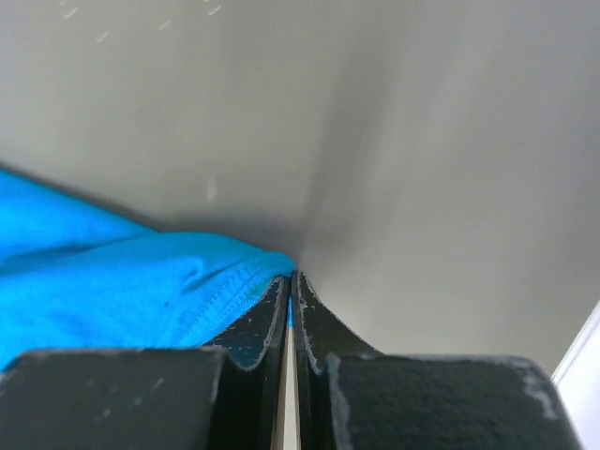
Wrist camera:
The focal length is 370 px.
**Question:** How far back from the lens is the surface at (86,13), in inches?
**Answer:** That's 5.1 in.

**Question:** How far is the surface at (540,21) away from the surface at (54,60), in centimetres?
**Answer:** It's about 17.9 cm.

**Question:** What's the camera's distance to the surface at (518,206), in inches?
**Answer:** It's roughly 6.2 in from the lens.

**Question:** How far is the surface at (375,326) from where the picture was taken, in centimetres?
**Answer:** Around 18.0 cm.

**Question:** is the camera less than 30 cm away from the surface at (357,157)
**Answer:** yes

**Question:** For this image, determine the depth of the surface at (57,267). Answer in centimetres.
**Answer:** Somewhere near 14.7 cm.

